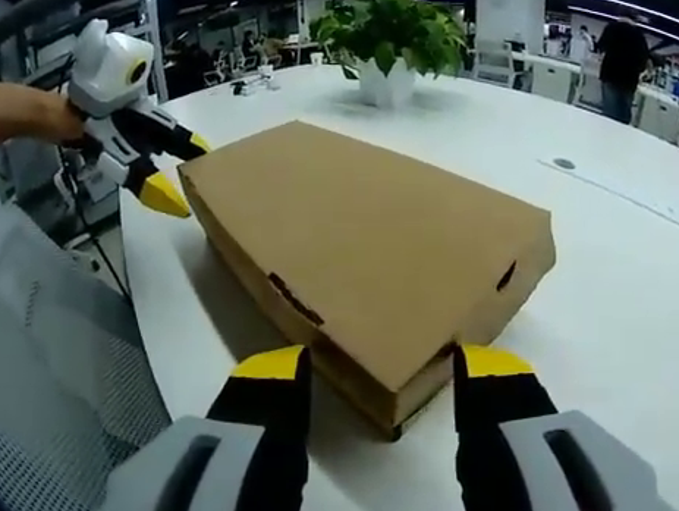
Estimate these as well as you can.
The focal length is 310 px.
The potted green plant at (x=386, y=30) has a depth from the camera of 520 millimetres.
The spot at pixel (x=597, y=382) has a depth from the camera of 150 millimetres.
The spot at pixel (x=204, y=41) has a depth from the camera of 4931 millimetres.
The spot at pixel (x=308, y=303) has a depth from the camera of 125 millimetres.
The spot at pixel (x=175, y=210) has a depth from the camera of 216 millimetres.
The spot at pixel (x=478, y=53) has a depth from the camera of 2587 millimetres.
